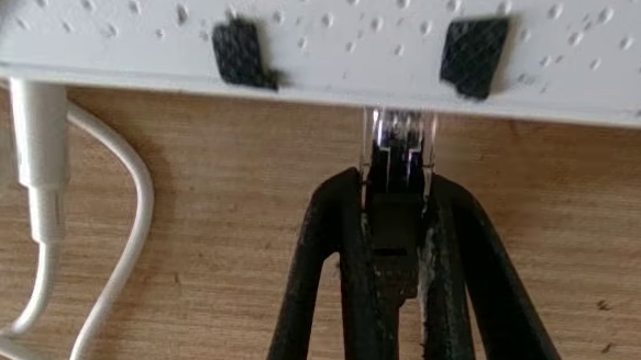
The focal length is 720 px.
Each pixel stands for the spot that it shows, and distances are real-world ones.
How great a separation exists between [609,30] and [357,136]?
55 millimetres

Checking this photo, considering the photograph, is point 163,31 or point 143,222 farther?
point 143,222

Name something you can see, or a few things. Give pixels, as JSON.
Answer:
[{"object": "ethernet cable", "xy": [393, 232]}]

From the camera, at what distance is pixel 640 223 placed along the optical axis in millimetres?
145

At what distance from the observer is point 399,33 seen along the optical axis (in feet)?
0.325

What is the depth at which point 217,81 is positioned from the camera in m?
0.105

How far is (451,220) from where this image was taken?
11.5 centimetres

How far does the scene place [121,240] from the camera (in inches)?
6.06

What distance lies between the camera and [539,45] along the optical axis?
9.9 cm

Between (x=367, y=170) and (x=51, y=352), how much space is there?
91mm

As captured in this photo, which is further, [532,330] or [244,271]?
[244,271]

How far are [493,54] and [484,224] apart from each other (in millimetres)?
29

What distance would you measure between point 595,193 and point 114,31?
9.7cm

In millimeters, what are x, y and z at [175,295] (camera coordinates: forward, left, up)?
(156, 32, -26)

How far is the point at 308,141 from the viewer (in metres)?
0.142

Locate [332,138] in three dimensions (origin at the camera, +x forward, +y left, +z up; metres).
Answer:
(0.141, -0.002, 0.008)

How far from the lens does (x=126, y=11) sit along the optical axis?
10.1 cm
